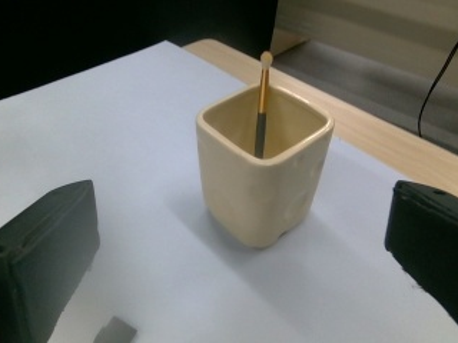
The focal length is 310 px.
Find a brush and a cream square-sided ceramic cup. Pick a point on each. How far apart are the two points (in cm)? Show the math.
Brush: at (266, 56), depth ≈ 25.0 cm
Cream square-sided ceramic cup: at (258, 190), depth ≈ 21.4 cm
Difference across the image ≈ 10.7 cm
Depth difference = 25.0 − 21.4 = 3.6 cm
Straight-line distance = √(difference across the image² + depth difference²) = √(10.7² + 3.6²) = 11.3 cm
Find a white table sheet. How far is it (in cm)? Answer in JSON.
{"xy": [99, 127], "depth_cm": 41.3}
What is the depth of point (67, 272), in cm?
6.7
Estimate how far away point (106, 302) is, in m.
0.25
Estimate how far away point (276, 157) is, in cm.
20.0
